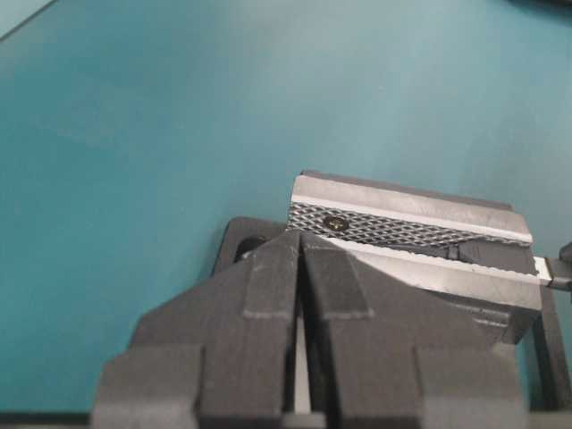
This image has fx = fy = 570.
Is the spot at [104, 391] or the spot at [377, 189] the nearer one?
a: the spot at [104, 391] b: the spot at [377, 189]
a

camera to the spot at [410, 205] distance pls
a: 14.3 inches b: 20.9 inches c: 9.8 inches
c

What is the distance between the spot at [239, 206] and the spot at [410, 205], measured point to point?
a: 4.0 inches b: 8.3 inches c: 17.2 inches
a

